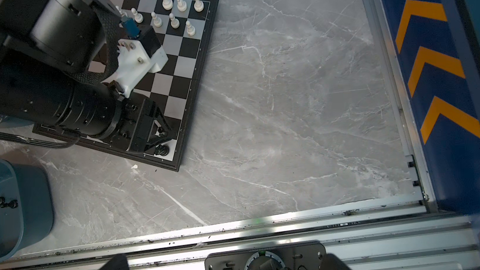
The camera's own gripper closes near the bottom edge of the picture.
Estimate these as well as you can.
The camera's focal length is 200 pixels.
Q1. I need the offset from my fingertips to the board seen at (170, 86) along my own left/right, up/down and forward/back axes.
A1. left by 3.7 in, then up by 0.9 in, then forward by 12.4 in

